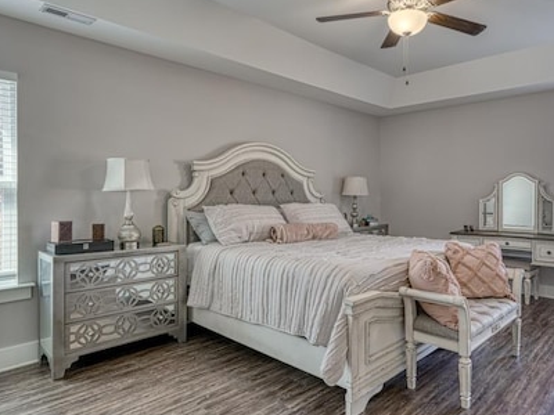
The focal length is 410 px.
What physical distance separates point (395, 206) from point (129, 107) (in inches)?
158

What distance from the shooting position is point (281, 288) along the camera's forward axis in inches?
109

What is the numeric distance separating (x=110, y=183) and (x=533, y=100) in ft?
15.5

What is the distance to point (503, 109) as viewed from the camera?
16.1ft

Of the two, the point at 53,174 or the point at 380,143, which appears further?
the point at 380,143

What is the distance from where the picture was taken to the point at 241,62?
3.94 m

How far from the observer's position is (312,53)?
14.7ft

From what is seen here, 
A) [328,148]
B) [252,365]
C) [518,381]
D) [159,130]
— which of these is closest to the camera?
[518,381]

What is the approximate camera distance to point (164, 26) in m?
3.41

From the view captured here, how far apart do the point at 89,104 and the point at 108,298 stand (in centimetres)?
158

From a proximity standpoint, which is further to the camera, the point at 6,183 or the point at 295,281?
the point at 6,183

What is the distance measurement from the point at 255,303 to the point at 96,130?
1.98 m

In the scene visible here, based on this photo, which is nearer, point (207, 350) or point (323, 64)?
point (207, 350)

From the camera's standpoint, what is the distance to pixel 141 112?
3.90 meters

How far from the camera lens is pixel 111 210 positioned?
377 centimetres

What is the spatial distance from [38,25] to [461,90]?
14.1ft

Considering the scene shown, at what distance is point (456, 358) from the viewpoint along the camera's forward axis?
2967 millimetres

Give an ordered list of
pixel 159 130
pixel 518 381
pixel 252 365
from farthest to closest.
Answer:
pixel 159 130
pixel 252 365
pixel 518 381

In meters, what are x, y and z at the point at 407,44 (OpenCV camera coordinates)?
(1.42, -1.76, 4.23)

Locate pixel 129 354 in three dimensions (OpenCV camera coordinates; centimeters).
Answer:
(-112, 115, 345)

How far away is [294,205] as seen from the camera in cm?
458

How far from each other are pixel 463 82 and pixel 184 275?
12.7ft

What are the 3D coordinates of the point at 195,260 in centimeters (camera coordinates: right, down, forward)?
(-67, 45, 369)
